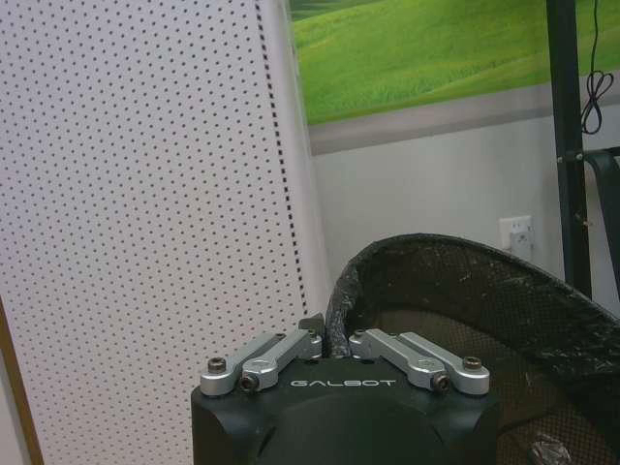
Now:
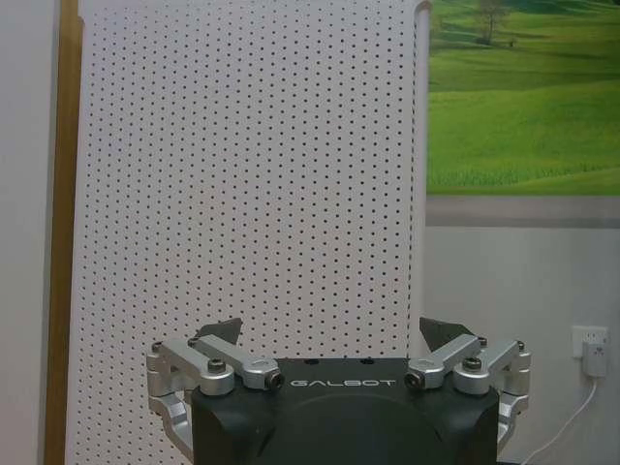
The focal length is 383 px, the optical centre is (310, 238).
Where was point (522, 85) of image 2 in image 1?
out of view
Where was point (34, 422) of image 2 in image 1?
[0, 388]
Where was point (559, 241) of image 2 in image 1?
[478, 141]
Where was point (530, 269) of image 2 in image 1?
[454, 174]
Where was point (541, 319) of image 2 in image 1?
[470, 219]
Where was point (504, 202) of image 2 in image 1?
[421, 112]
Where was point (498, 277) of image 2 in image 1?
[425, 186]
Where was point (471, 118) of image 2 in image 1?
[377, 31]
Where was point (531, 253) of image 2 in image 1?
[453, 157]
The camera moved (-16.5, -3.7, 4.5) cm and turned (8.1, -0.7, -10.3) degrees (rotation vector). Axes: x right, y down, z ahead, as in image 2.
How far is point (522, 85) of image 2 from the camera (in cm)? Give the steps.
Match in image 1: out of view, so can't triangulate
Depth by eye ~ 101.9 cm
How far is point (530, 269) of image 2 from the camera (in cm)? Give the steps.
Match in image 1: (454, 174)
Lens distortion: small
Corrected for the turn = (454, 174) rotated by (-8.1, 0.7, 10.3) degrees = (462, 255)
Disparity in x = 462 - 530 = -68 px
Pixels from centre = 462 - 310 = 152 px
Depth = (focal length * move right - pixels from centre * move ahead) / disparity = (383 * (-16.5) - 152 * 4.5) / (-68) = (-6319.5 - 684) / (-68) = -7003.5 / (-68) = 103.0 cm
